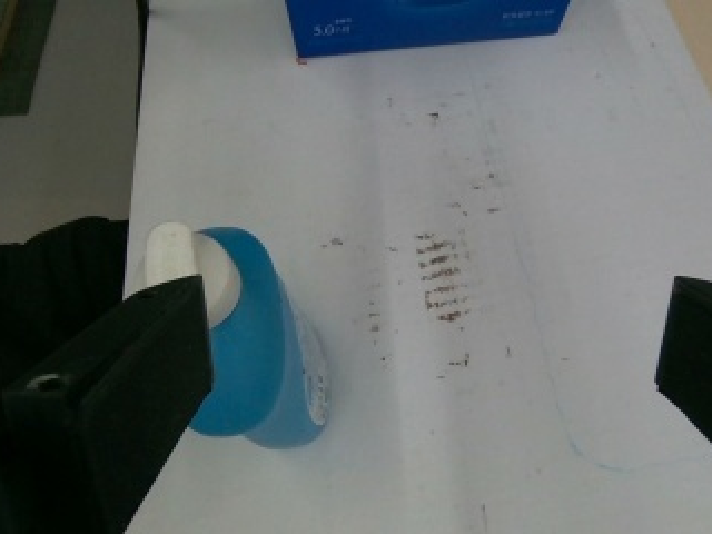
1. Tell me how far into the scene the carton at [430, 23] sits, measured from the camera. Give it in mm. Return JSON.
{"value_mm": 423}
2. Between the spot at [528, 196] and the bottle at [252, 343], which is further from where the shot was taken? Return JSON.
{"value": "spot at [528, 196]"}
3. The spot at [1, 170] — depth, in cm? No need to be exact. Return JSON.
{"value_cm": 122}
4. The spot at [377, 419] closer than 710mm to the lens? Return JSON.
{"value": true}
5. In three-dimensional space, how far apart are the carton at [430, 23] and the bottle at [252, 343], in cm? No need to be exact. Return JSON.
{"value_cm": 36}
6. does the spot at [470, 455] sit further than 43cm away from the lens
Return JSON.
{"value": false}
